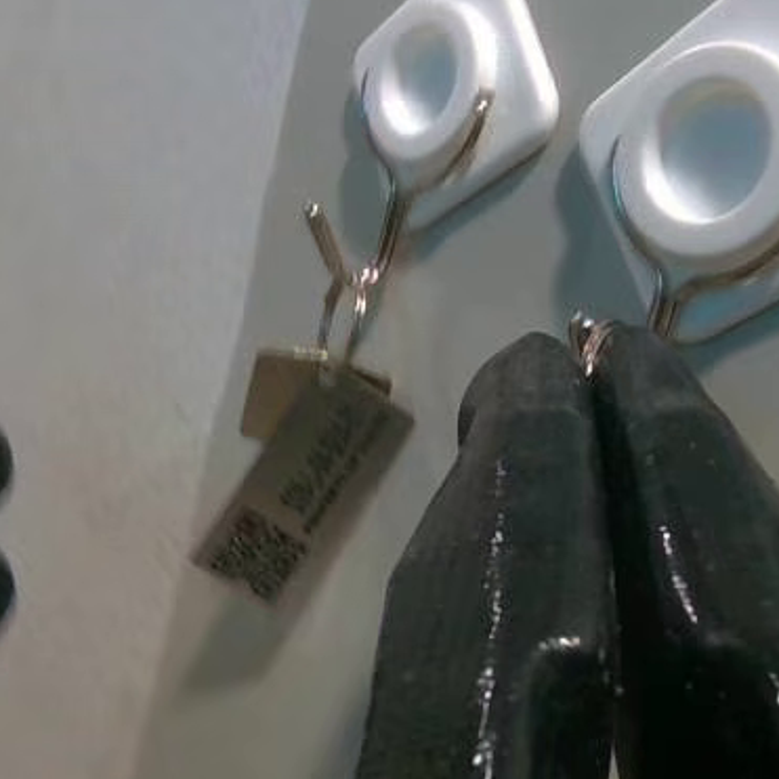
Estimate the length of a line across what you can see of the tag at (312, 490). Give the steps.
True span ≈ 2.0 cm
Edge pixels: (258, 457), (346, 511)
Span in the image = √((346 − 258)² + (511 − 457)²) = 103 px
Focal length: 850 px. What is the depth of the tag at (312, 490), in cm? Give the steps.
Distance from the camera = focal length × true span / span in the image = 850 × 2.0 / 103 = 16.5 cm
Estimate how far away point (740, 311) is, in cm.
11.8
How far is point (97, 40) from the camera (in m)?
0.266
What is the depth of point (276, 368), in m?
0.161
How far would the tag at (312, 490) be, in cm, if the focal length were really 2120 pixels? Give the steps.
Distance from the camera = focal length × true span / span in the image = 2120 × 2.0 / 103 = 41.2 cm
